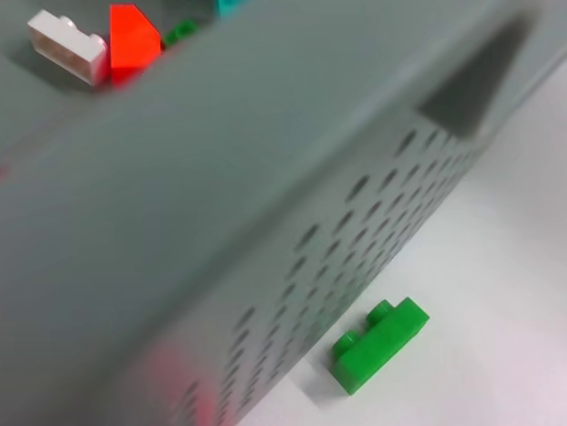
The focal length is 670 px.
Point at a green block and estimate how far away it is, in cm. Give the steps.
Pixel: (380, 339)
Opposite edges: (334, 377), (414, 302)
Span in pixels = sqrt((414 - 334)**2 + (377 - 302)**2) = 110 px
Real span ~ 3.4 cm
Depth = focal length * real span / span in pixels = 670 * 3.4 / 110 = 20.7 cm
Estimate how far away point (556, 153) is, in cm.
25.8
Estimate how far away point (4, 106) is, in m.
0.260
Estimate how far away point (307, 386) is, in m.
0.213
